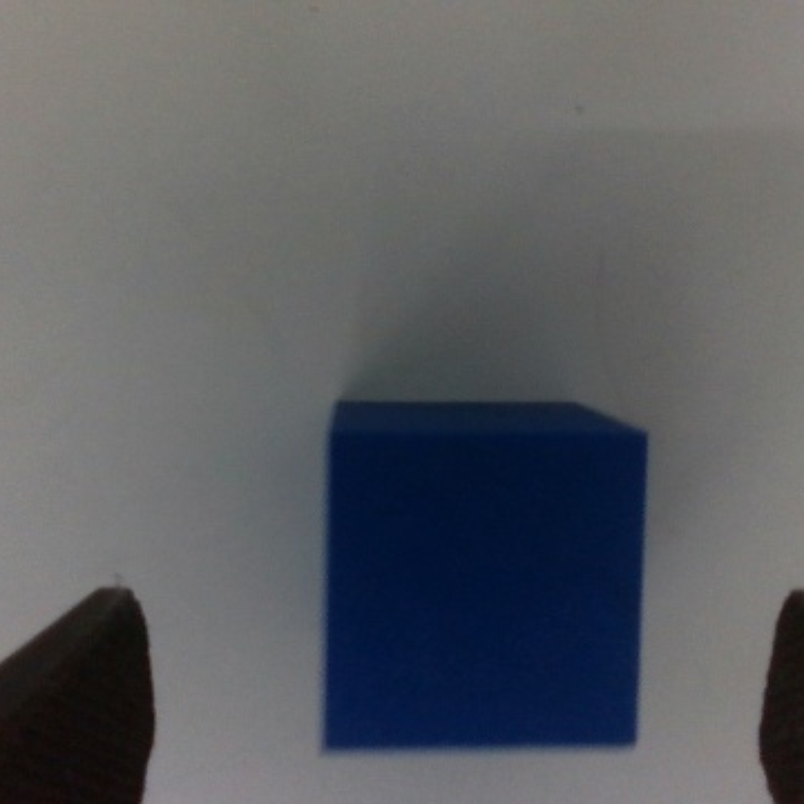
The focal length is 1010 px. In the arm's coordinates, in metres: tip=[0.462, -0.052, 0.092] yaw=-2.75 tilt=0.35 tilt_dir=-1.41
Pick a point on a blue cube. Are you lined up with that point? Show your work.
Blue cube: pixel (485, 572)
Going straight down, the gripper lands at: (423, 620)
Gap right in the picture: about 0.009 m
Gap up in the picture: about 0.007 m
Picture right, in the arm's axes = (cos(yaw), sin(yaw)) = (cos(-2.75), sin(-2.75)) = (-0.924, -0.382)
Picture up, in the arm's axes = (-sin(yaw), cos(yaw)) = (0.382, -0.924)
Move = gap right * picture right + gap up * picture up = 0.009 * (-0.924, -0.382) + 0.007 * (0.382, -0.924) = (-0.006, -0.010) m
Goal = tip + move = (0.462, -0.052) + (-0.006, -0.010) = (0.456, -0.062) m
Distance to move = sqrt((-0.006)^2 + (-0.010)^2) = 0.012 m
Lined up (within 0.02 m)? 0.012 < 0.02, so yes
